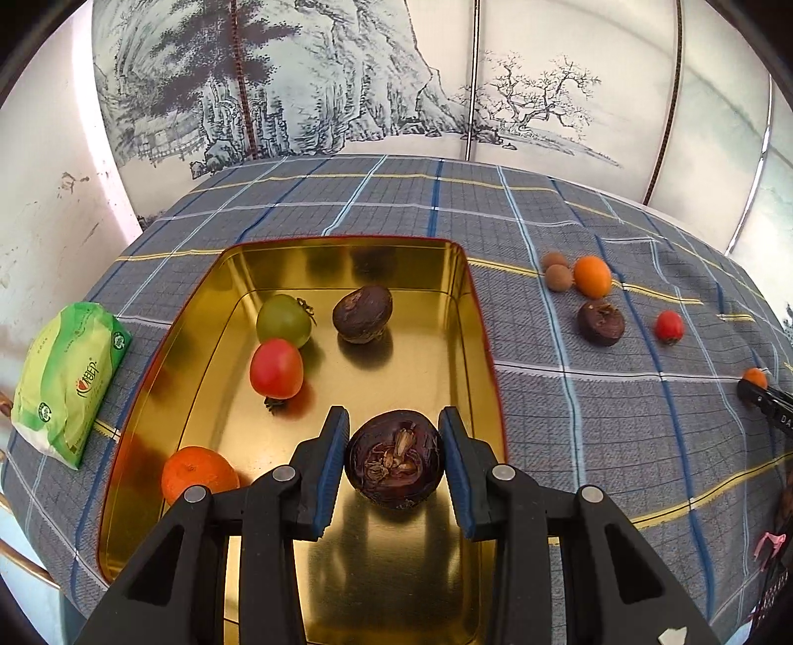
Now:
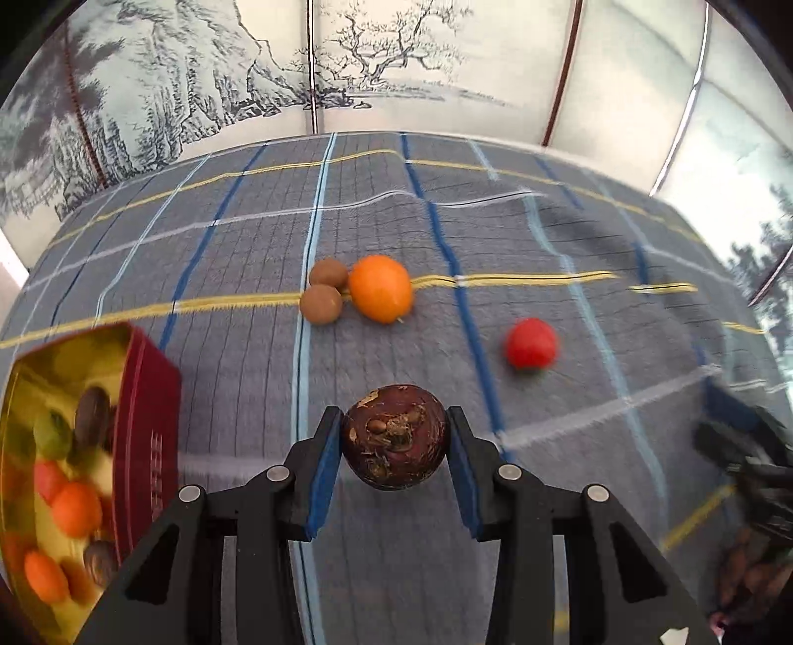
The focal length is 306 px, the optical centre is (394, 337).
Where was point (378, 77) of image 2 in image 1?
[525, 125]
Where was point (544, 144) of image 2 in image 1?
[645, 203]
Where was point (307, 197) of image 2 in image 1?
[507, 210]
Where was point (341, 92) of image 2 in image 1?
[494, 131]
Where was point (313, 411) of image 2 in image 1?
[564, 339]
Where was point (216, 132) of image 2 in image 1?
[380, 138]
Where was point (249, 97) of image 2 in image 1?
[416, 116]
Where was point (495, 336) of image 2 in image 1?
[646, 320]
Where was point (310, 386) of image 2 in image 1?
[560, 325]
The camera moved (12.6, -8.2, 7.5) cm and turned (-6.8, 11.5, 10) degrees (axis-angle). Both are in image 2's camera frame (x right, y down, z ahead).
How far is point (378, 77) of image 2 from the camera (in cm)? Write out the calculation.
Same point in image 1: (525, 125)
Lens distortion: too large to triangulate
Depth by eye ≈ 40.8 cm
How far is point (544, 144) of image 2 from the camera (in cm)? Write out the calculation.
Same point in image 1: (645, 203)
Lens distortion: too large to triangulate
Depth by eye ≈ 52.9 cm
